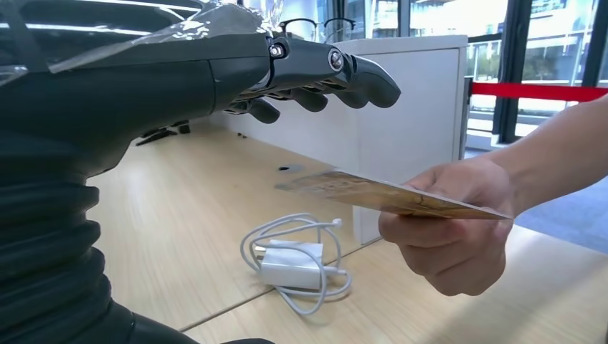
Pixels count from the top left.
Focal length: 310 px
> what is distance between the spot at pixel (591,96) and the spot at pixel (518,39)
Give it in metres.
Roughly 2.155 metres
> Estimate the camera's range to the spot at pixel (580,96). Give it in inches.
Roughly 33.7 inches
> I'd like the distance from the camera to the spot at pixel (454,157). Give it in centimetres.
Roughly 45.6 centimetres
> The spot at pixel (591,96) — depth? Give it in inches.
Roughly 33.1 inches
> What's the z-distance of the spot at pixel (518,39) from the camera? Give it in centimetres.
Roughly 253.4 centimetres
